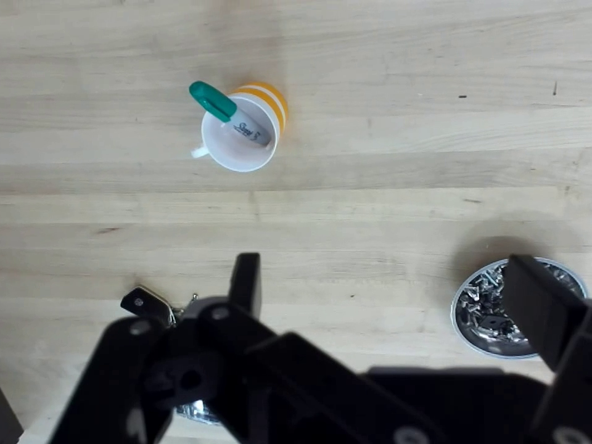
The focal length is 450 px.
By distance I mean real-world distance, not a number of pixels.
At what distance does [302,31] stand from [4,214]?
0.466 meters

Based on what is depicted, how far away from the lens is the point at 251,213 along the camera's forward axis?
0.559 meters

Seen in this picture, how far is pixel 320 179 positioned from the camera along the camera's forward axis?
1.717ft

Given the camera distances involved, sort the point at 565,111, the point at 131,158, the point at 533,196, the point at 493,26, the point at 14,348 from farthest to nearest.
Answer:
the point at 14,348, the point at 131,158, the point at 533,196, the point at 565,111, the point at 493,26

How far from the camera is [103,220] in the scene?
1.952 ft

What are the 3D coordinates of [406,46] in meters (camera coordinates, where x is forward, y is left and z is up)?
(0.443, -0.108, 0.172)

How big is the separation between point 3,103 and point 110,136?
0.129 meters

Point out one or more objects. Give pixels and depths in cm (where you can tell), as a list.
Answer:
- white mug (238, 145): 47.8 cm
- green-capped marker (211, 102): 38.0 cm
- clear-topped case (198, 412)
- metal bowl (475, 341): 55.8 cm

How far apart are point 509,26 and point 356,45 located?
141 millimetres

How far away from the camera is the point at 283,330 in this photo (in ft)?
2.096

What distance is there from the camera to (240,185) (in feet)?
1.778

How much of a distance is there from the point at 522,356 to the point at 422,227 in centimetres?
20.7

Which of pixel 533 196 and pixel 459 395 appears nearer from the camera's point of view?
pixel 459 395

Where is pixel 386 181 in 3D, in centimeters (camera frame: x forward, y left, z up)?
(51.3, -10.3, 4.6)

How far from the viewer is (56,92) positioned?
1.702 ft

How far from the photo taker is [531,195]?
49.5 cm

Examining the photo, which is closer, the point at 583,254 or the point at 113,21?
the point at 113,21

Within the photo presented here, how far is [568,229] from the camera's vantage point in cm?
50.8
